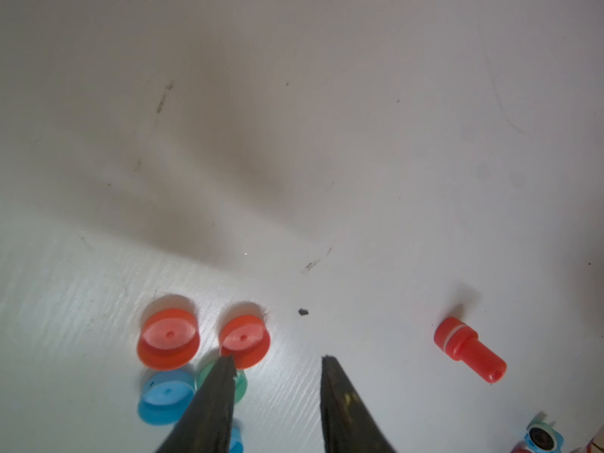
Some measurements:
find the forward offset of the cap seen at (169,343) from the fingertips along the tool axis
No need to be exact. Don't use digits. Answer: two centimetres
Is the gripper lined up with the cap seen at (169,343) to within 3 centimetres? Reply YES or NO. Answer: NO
